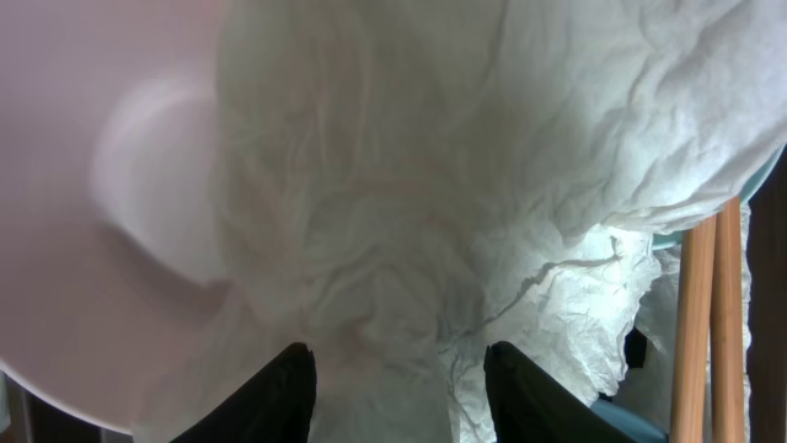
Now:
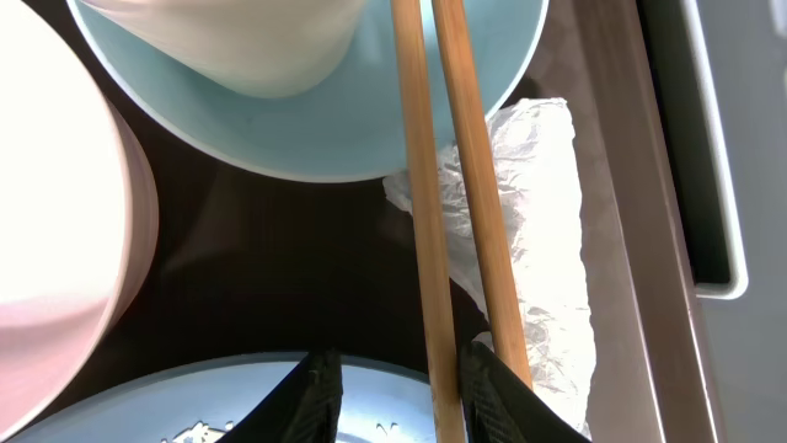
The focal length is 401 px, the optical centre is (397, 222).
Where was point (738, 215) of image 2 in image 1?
out of view
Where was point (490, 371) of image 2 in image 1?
on the gripper
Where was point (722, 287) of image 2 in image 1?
out of view
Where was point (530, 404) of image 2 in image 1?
on the gripper
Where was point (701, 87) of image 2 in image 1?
out of view
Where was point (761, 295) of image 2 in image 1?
out of view
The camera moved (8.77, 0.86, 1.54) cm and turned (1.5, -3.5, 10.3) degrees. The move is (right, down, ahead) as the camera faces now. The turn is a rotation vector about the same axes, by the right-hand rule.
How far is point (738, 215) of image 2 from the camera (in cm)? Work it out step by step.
Same point in image 1: out of view, so can't triangulate
Depth ≈ 13.1 cm
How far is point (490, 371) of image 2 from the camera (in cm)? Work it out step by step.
Same point in image 1: it moves with the camera, so can't triangulate
Depth ≈ 7.8 cm
